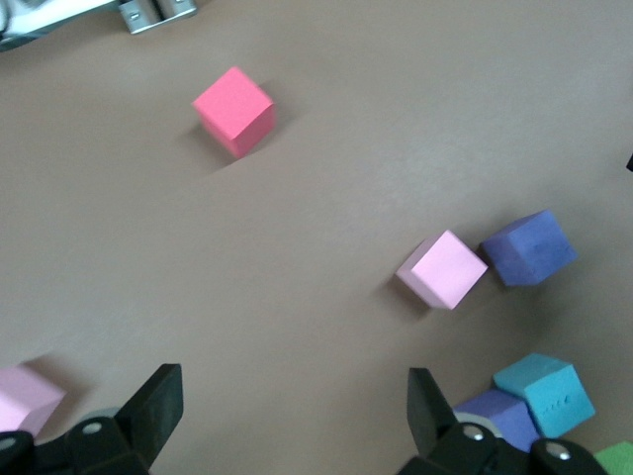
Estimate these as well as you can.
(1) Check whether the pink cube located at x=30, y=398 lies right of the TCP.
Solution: No.
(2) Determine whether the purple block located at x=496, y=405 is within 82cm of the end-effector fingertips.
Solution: Yes.
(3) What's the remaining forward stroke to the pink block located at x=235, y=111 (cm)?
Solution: Roughly 25.6cm.
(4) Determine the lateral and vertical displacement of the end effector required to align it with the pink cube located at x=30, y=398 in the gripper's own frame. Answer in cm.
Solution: Left: 27.4cm, down: 10.9cm.
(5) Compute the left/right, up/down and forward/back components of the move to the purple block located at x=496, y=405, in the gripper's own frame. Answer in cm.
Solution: Right: 19.9cm, down: 13.4cm, forward: 23.4cm.
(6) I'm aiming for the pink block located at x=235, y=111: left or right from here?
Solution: Left.
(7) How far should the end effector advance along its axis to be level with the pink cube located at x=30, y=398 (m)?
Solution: Roughly 0.199m.
